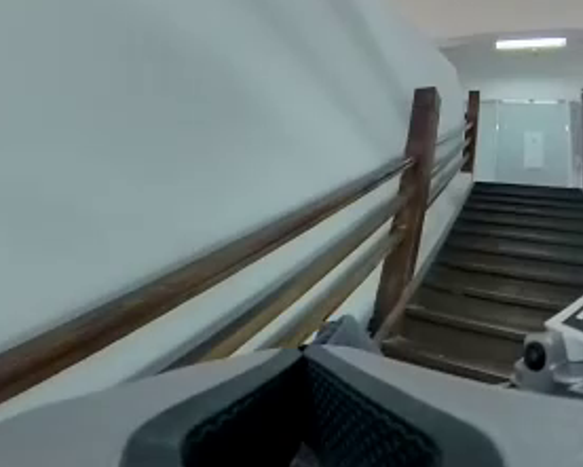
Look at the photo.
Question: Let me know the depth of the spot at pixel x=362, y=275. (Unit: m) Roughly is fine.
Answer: about 1.26 m

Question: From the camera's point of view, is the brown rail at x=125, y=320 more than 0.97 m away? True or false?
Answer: false

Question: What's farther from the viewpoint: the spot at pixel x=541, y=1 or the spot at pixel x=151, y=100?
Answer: the spot at pixel x=541, y=1

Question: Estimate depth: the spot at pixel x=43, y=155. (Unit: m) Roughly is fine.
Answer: about 0.44 m

